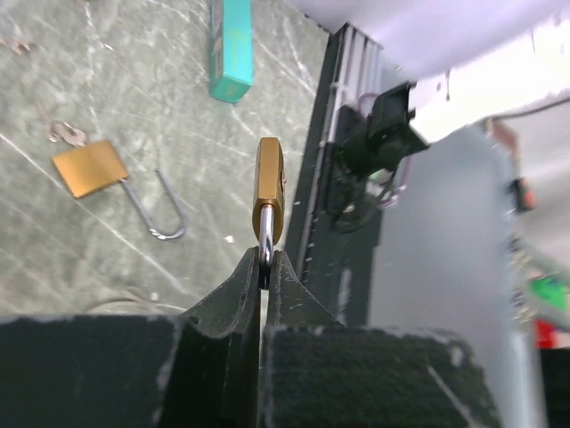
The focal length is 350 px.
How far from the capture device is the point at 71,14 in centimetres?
38.8

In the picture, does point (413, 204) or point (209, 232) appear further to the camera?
point (413, 204)

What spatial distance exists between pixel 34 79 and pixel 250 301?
1.292ft

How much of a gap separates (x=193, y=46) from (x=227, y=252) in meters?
0.279

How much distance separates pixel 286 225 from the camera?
467mm

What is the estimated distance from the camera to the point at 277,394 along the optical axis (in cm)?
3.0

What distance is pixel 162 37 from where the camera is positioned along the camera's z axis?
44.1cm

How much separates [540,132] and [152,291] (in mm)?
1013

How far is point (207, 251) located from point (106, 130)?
171 millimetres

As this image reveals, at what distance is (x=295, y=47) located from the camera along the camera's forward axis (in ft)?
1.854

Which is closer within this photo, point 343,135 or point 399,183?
point 343,135

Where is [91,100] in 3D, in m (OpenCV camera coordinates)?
(-0.209, -0.126, 0.375)

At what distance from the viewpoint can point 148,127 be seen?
0.401m

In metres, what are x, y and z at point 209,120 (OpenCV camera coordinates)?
(-0.095, -0.122, 0.446)

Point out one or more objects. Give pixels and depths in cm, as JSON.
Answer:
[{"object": "small brass padlock", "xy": [269, 189], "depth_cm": 12.8}]

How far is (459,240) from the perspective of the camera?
65.8 cm

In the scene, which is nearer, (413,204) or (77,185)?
(77,185)

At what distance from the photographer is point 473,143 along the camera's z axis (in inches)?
30.88
